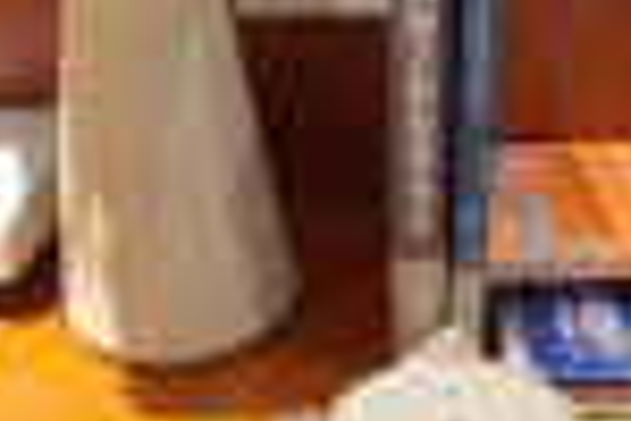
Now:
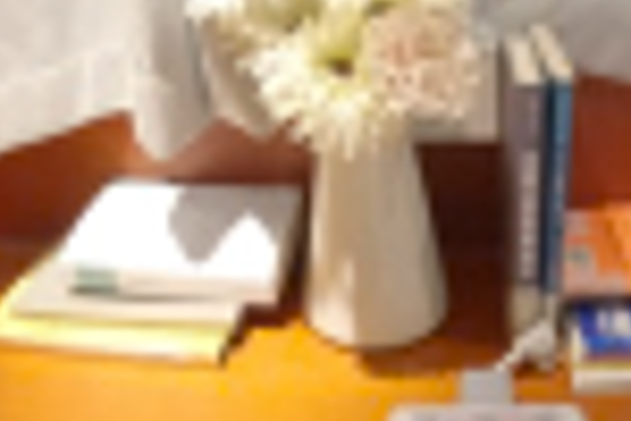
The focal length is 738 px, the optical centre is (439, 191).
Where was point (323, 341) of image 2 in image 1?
[81, 347]
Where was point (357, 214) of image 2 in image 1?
[114, 113]
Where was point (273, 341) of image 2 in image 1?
[11, 343]
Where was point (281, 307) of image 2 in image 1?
[26, 288]
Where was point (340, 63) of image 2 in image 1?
out of view
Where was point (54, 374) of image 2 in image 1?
out of view
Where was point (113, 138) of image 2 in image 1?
out of view
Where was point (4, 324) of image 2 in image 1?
out of view
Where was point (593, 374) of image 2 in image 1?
out of view
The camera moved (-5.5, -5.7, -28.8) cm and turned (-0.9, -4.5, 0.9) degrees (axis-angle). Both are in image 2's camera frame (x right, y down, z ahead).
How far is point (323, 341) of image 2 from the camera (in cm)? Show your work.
In image 1: (81, 347)
Lens distortion: too large to triangulate
Depth ≈ 65.3 cm
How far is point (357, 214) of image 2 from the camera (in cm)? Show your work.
In image 1: (114, 113)
Lens distortion: too large to triangulate
Depth ≈ 60.4 cm
